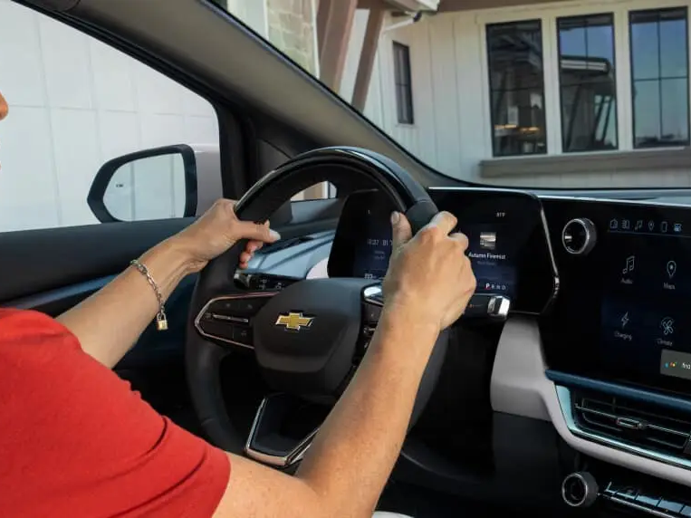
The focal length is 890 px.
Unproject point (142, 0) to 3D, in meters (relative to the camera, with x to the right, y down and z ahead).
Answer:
(-0.36, -0.46, 1.60)

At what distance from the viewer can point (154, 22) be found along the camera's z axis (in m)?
1.64

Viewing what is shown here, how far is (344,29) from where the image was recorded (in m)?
7.51

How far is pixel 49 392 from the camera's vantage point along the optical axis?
2.32ft

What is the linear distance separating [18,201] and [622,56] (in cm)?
1043

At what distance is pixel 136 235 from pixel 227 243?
0.65m

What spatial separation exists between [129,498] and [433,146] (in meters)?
11.2

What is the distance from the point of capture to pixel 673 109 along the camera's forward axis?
11514mm

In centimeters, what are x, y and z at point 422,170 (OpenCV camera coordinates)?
(18, -21, 210)

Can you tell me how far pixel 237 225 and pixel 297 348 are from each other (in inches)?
9.8

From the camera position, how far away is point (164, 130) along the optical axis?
94.5 inches

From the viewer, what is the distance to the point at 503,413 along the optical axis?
5.20ft

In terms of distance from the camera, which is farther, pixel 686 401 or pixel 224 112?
pixel 224 112

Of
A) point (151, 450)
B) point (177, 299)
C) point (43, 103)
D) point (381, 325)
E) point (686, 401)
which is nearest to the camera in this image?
point (151, 450)

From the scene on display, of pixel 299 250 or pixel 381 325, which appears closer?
pixel 381 325

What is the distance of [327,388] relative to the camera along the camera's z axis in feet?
4.63

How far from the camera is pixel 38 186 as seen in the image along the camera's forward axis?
2561 mm

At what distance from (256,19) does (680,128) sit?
8.15 m

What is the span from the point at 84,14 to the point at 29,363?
1.07m

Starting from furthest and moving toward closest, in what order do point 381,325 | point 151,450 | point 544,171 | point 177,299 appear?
point 544,171
point 177,299
point 381,325
point 151,450

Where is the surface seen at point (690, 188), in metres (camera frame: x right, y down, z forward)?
(0.79, -0.16, 1.99)

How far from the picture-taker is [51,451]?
2.29ft

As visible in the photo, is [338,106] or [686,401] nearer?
[686,401]
